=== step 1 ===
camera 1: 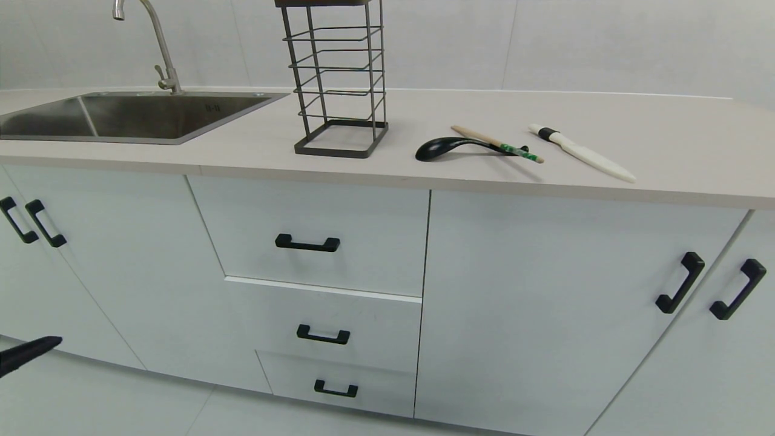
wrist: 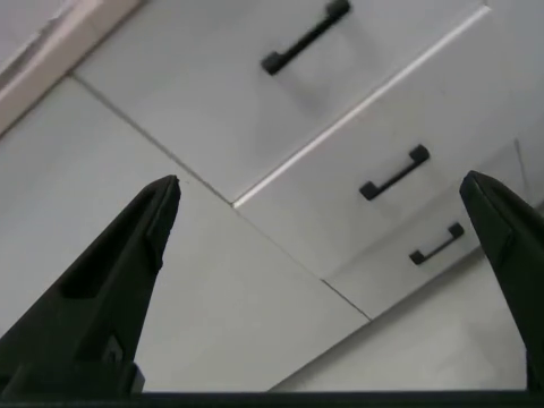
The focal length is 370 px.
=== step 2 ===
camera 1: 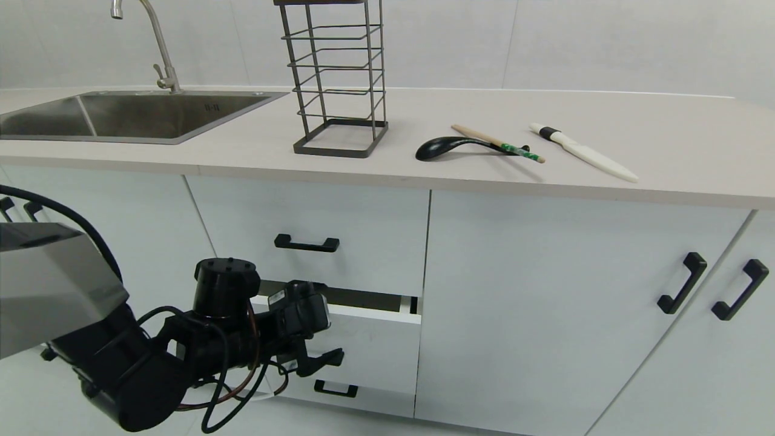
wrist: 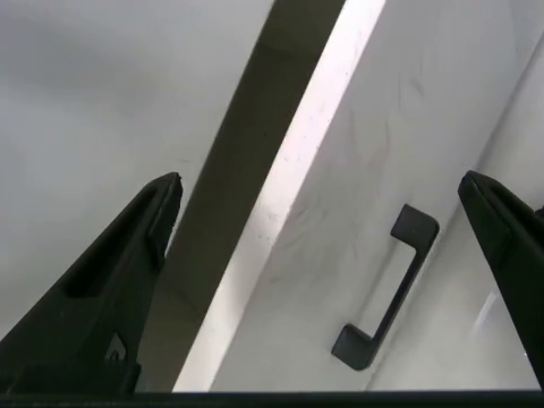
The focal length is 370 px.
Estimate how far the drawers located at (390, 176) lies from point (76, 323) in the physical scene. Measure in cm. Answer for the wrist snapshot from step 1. roughly 45.0 centimeters
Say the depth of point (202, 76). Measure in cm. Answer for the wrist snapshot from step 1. roughly 36.1 centimeters
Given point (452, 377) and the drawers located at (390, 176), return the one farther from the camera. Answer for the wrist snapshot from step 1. point (452, 377)
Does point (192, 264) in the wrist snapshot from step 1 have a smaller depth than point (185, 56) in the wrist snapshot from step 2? no
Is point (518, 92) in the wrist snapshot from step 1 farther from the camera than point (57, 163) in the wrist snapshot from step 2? yes
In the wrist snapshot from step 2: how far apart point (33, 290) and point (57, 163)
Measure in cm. roughly 4.6 centimeters
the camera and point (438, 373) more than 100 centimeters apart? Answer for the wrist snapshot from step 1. no
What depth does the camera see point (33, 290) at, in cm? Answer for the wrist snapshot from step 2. roughly 13.4 centimeters
